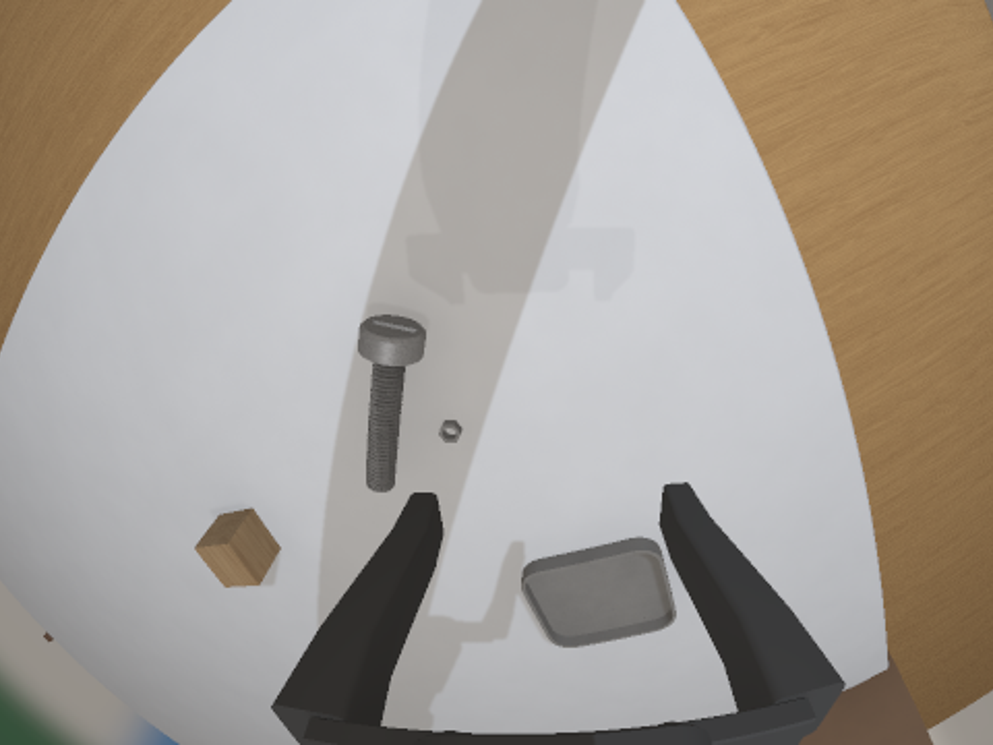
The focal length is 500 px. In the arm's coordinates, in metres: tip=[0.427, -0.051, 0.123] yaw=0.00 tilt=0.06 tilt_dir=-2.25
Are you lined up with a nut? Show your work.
Nut: at (449, 437)
Where the gripper would land: (554, 333)
Error right in the image ≈ -0.068 m
Error up in the image ≈ -0.067 m
Image right, in the arm's axes = (cos(yaw), sin(yaw)) = (cos(0.00), sin(0.00)) = (1.000, 0.000)
Image up, in the arm's axes = (-sin(yaw), cos(yaw)) = (0.000, 1.000)
Move = error right × image right + error up × image up = -0.068 × (1.000, 0.000) + (-0.067) × (0.000, 1.000) = (-0.068, -0.067) m
Target = tip + move = (0.427, -0.051) + (-0.068, -0.067) = (0.359, -0.118) m
Distance to move = √((-0.068)² + (-0.067)²) = 0.095 m
Lined up (within 0.02 m)? 0.095 ≥ 0.02, so no
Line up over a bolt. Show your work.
Bolt: at (392, 350)
Where the gripper would land: (554, 333)
Error right in the image ≈ -0.084 m
Error up in the image ≈ 0.007 m (measured parallel to the ground, though from here the point appears below the landing spot)
Image right, in the arm's axes = (cos(yaw), sin(yaw)) = (cos(0.00), sin(0.00)) = (1.000, 0.000)
Image up, in the arm's axes = (-sin(yaw), cos(yaw)) = (0.000, 1.000)
Move = error right × image right + error up × image up = -0.084 × (1.000, 0.000) + 0.007 × (0.000, 1.000) = (-0.084, 0.007) m
Target = tip + move = (0.427, -0.051) + (-0.084, 0.007) = (0.343, -0.044) m
Distance to move = √((-0.084)² + 0.007²) = 0.084 m
Already lined up (within 0.02 m)? 0.084 ≥ 0.02, so no
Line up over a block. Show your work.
Block: at (238, 549)
Where the gripper would land: (554, 333)
Error right in the image ≈ -0.247 m
Error up in the image ≈ -0.152 m
Image right, in the arm's axes = (cos(yaw), sin(yaw)) = (cos(0.00), sin(0.00)) = (1.000, 0.000)
Image up, in the arm's axes = (-sin(yaw), cos(yaw)) = (0.000, 1.000)
Move = error right × image right + error up × image up = -0.247 × (1.000, 0.000) + (-0.152) × (0.000, 1.000) = (-0.247, -0.152) m
Target = tip + move = (0.427, -0.051) + (-0.247, -0.152) = (0.180, -0.203) m
Distance to move = √((-0.247)² + (-0.152)²) = 0.290 m
Already lined up (within 0.02 m)? 0.290 ≥ 0.02, so no
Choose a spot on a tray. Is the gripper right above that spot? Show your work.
Tray: at (600, 592)
Where the gripper would land: (554, 333)
Error right in the image ≈ 0.033 m
Error up in the image ≈ -0.218 m
Image right, in the arm's axes = (cos(yaw), sin(yaw)) = (cos(0.00), sin(0.00)) = (1.000, 0.000)
Image up, in the arm's axes = (-sin(yaw), cos(yaw)) = (0.000, 1.000)
Move = error right × image right + error up × image up = 0.033 × (1.000, 0.000) + (-0.218) × (0.000, 1.000) = (0.033, -0.218) m
Target = tip + move = (0.427, -0.051) + (0.033, -0.218) = (0.460, -0.269) m
Distance to move = √(0.033² + (-0.218)²) = 0.220 m
Lined up (within 0.02 m)? 0.220 ≥ 0.02, so no
